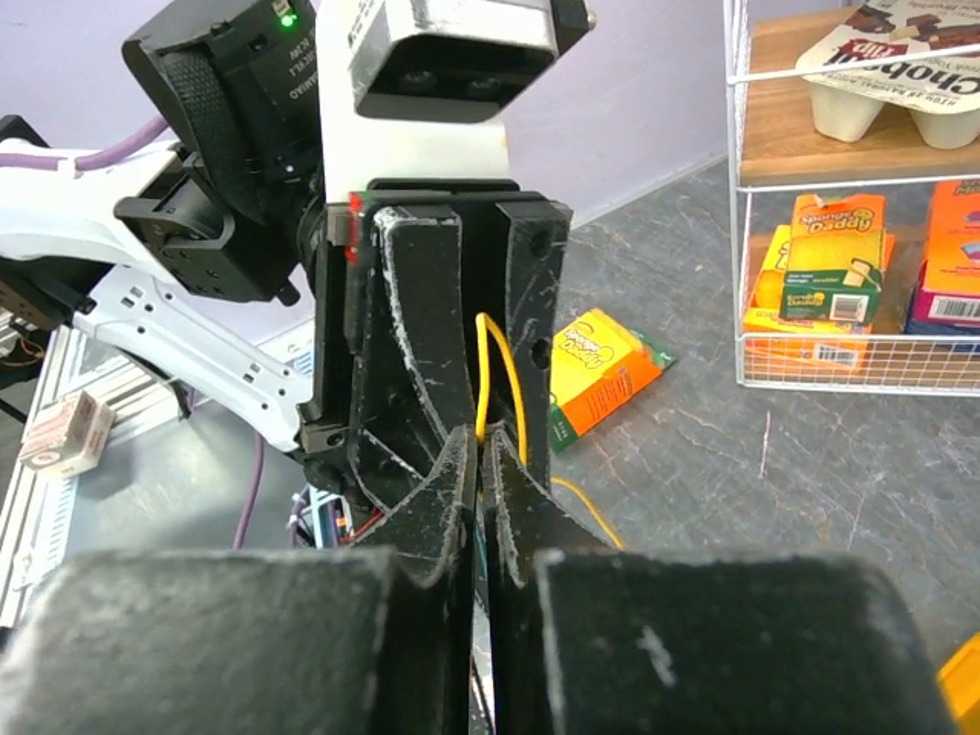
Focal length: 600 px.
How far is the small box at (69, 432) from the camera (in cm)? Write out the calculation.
True size ≈ 11.8 cm
Edges: (44, 476), (91, 397)
Apparent size = √((91 - 44)² + (476 - 397)²) = 92 px
Depth = focal length · true size / apparent size = 600 · 11.8 / 92 = 77.0 cm
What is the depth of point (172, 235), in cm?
26.7
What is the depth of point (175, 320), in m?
0.471
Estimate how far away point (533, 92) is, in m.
0.713
